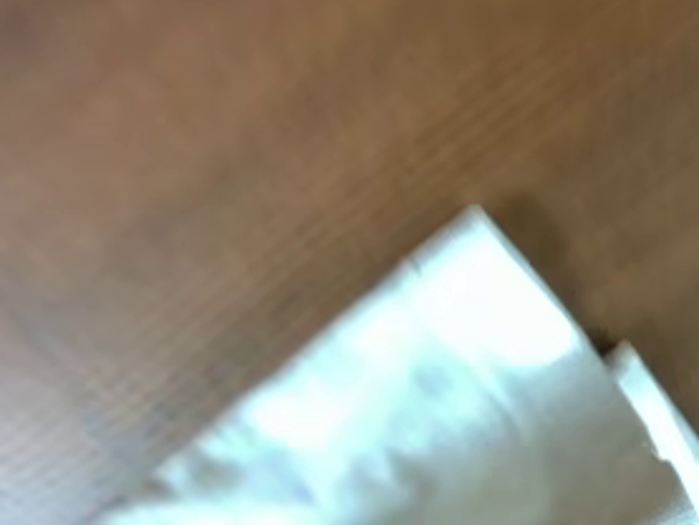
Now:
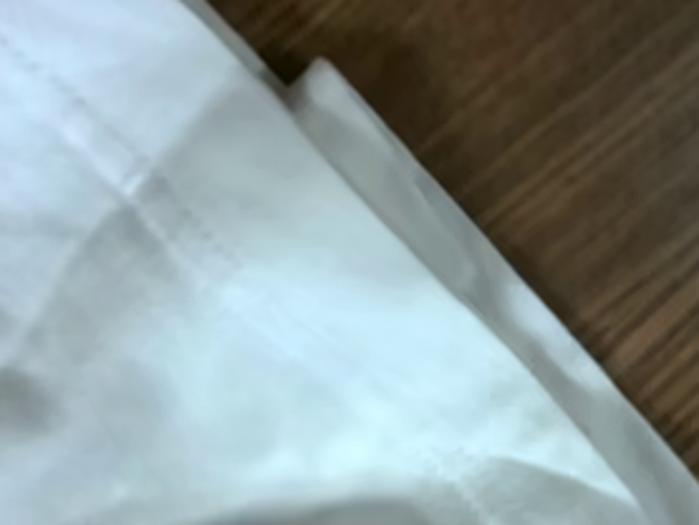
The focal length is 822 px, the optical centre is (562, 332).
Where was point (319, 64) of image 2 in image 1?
[624, 344]
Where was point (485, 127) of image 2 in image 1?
out of view
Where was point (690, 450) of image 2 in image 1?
out of view
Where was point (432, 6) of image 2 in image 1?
[691, 312]
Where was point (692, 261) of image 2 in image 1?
out of view
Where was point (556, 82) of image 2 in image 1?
out of view
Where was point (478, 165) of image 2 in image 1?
out of view
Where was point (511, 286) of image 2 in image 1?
out of view
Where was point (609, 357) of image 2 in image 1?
out of view
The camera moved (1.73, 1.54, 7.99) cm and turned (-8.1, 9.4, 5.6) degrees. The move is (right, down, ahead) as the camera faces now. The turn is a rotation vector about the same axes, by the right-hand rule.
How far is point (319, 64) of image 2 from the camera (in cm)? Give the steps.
Same point in image 1: (624, 344)
Lens distortion: small
With the camera's turn undone = (624, 344) rotated by (8.1, -9.4, -5.6) degrees = (484, 228)
Disparity in x = 484 - 319 = 165 px
Pixels from centre = 484 - 562 = -78 px
Depth = (focal length * move right - pixels from centre * move ahead) / disparity = (822 * 1.73 - (-78) * 7.99) / 165 = (1422.06 - (-623.22)) / 165 = 2045.28 / 165 = 12.4 cm
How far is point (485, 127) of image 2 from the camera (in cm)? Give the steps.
Same point in image 1: out of view, so can't triangulate
Estimated depth ~ 13.8 cm
